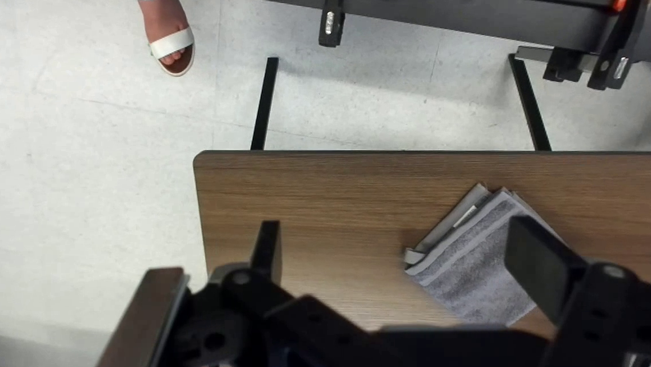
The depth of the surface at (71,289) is 5.1 ft.
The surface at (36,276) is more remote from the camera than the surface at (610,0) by 3.8 ft.
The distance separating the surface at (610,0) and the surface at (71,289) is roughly 5.8 ft.
